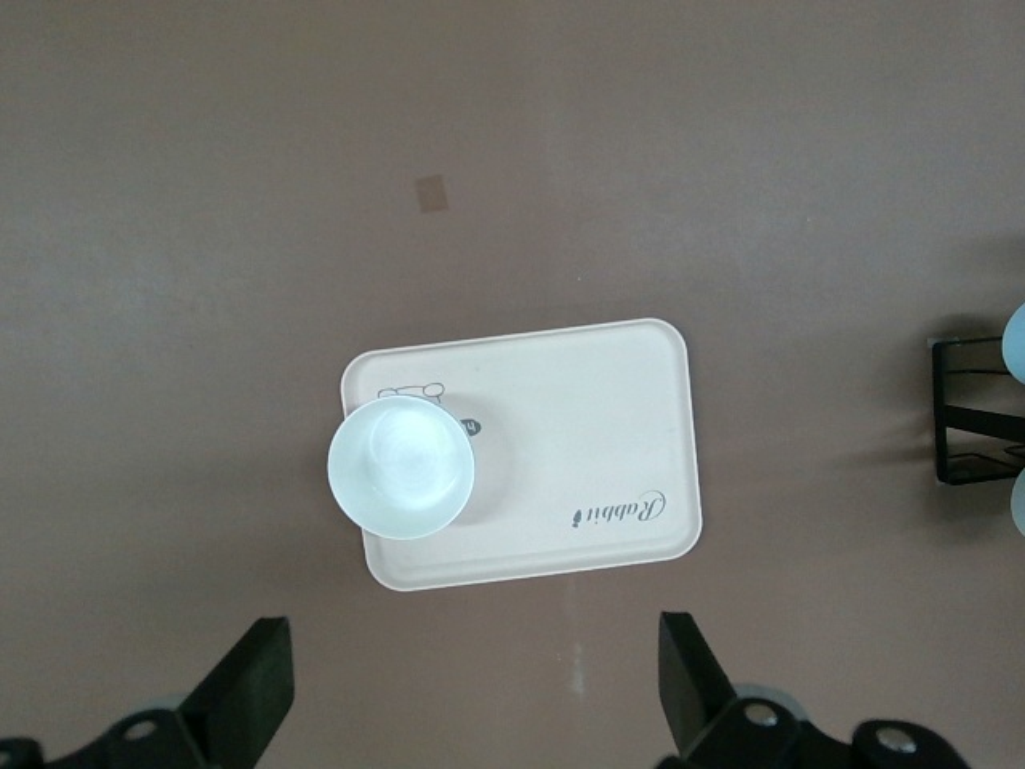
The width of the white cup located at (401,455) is 12 cm.
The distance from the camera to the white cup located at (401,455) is 54 cm.
